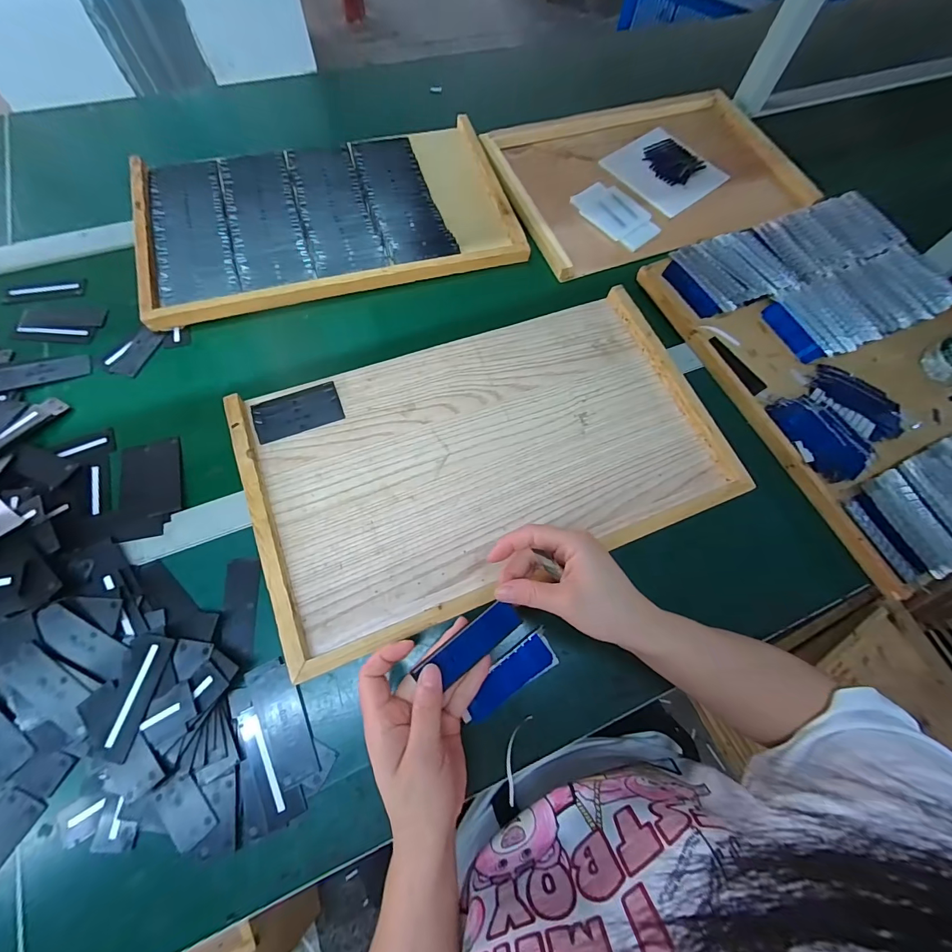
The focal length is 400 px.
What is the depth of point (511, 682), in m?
0.359
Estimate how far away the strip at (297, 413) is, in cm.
44.8
